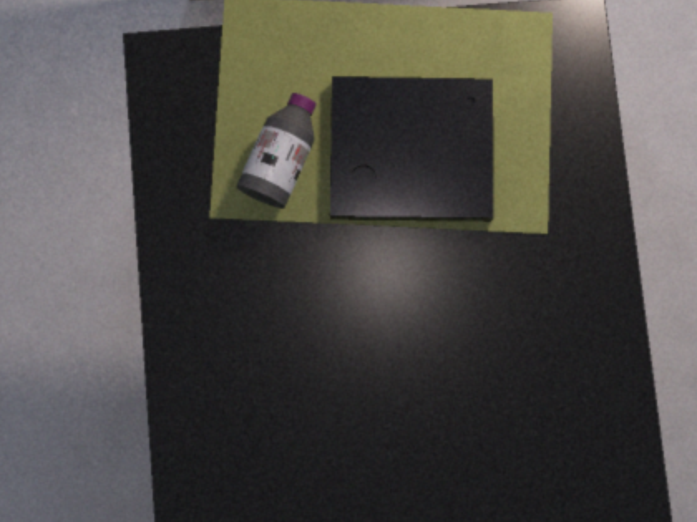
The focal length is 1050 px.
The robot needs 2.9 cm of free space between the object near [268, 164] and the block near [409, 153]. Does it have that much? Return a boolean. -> false
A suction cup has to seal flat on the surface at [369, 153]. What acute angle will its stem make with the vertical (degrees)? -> roughly 0 degrees
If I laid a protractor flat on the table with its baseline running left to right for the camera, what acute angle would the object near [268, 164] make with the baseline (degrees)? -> roughly 67 degrees
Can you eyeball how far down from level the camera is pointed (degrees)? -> roughly 81 degrees
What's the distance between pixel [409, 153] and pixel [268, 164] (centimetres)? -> roughly 15.9 cm
